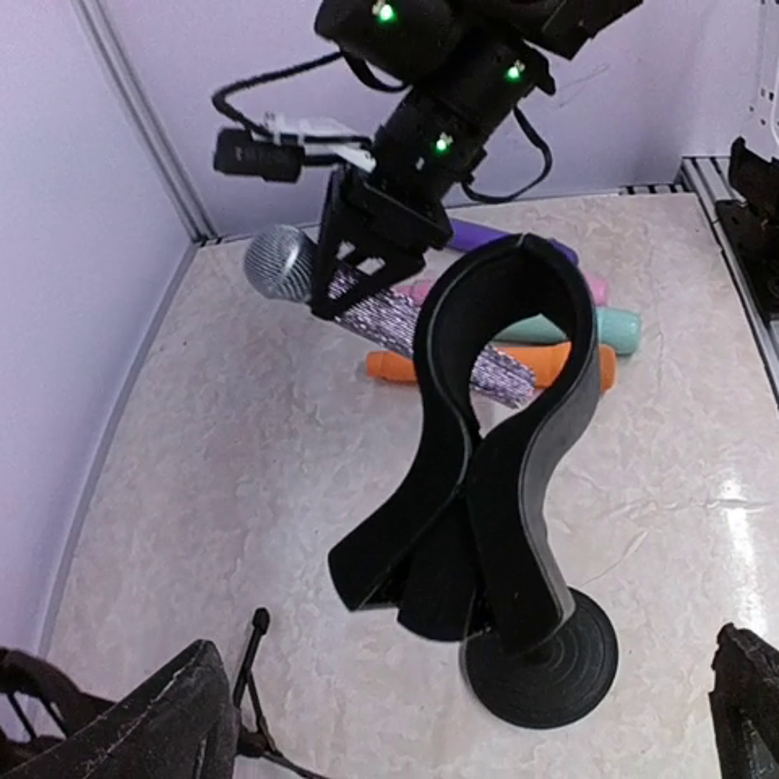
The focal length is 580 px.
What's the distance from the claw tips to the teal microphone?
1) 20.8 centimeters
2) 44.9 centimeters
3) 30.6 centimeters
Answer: 2)
